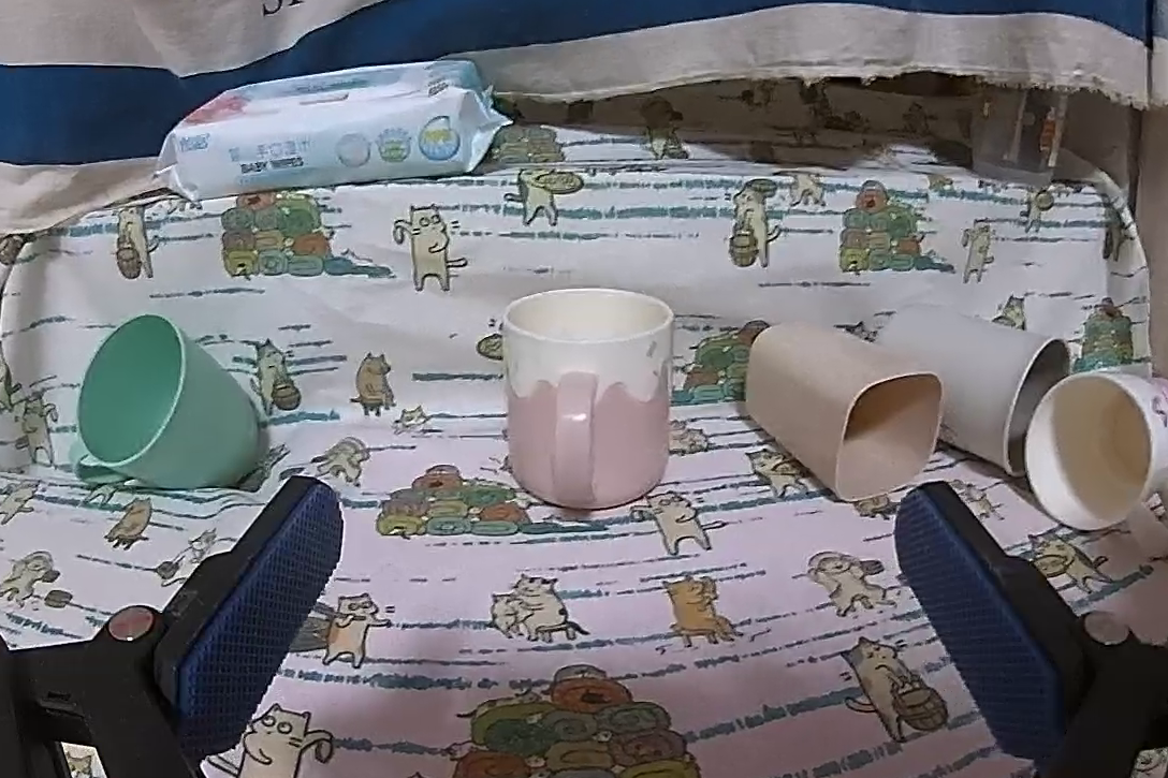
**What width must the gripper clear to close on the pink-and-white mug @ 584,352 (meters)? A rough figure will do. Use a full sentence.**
A gripper closing on the pink-and-white mug @ 584,352 needs an opening of about 0.08 m.

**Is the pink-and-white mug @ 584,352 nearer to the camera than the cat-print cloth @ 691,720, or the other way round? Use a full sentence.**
Checking the cat-print cloth @ 691,720 against the pink-and-white mug @ 584,352, the one with less depth is the cat-print cloth.

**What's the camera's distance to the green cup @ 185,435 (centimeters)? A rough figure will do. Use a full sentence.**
In this image, the depth of the green cup @ 185,435 is roughly 28 cm.

